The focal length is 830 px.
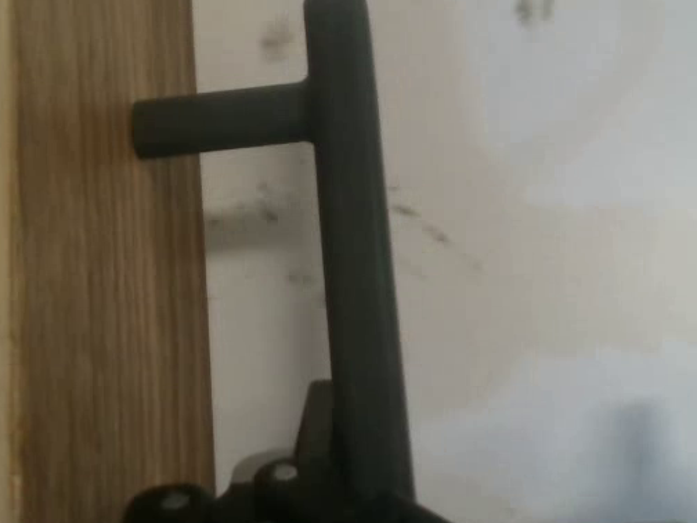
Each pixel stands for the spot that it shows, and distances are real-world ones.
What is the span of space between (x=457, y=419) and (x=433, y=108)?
0.095 metres

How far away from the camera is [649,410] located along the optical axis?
0.231 metres

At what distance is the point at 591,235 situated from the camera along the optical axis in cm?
24.3

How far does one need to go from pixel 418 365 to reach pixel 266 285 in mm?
52

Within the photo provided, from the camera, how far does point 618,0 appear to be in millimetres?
256

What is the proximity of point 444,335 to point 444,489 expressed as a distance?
0.141ft

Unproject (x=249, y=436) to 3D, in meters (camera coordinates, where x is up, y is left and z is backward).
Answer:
(-0.051, 0.029, -0.245)

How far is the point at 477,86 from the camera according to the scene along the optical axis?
0.256 metres

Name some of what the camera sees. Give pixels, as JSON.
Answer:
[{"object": "handle", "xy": [350, 266]}]

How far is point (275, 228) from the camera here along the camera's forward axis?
25.6cm

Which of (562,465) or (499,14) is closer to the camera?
(562,465)

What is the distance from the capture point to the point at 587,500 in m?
0.229

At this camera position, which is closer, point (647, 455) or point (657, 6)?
point (647, 455)

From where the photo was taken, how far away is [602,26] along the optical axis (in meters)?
0.255

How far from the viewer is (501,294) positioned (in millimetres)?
243

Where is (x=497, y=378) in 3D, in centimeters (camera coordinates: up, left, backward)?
(-3.4, -4.3, -23.9)

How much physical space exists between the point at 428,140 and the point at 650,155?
0.066 meters

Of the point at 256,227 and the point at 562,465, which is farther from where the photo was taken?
the point at 256,227
